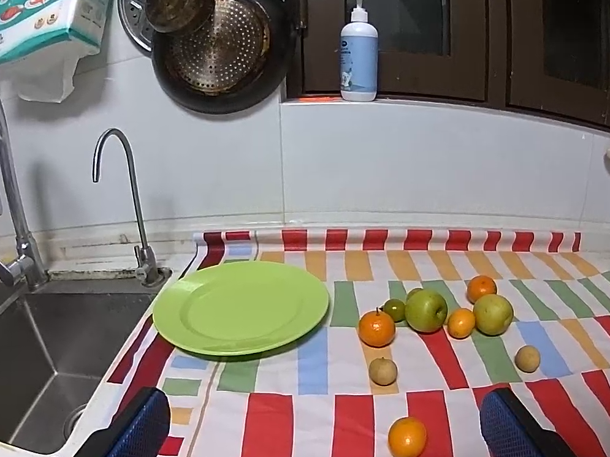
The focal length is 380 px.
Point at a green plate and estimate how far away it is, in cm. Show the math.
Pixel: (235, 307)
Opposite edges: (153, 319), (329, 297)
Size in pixels = √((329 - 153)² + (319 - 297)²) = 177 px
True size ≈ 21.9 cm
Distance from the camera = focal length · true size / size in pixels = 380 · 21.9 / 177 = 47.0 cm
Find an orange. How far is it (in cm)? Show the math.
Pixel: (375, 329)
Opposite edges: (363, 315), (389, 342)
Size in pixels = √((389 - 363)² + (342 - 315)²) = 37 px
True size ≈ 4.1 cm
Distance from the camera = focal length · true size / size in pixels = 380 · 4.1 / 37 = 42.1 cm
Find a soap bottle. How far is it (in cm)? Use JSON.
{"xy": [358, 39], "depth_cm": 49.7}
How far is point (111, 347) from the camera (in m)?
0.601
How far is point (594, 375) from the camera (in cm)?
33.9
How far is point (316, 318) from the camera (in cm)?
42.6
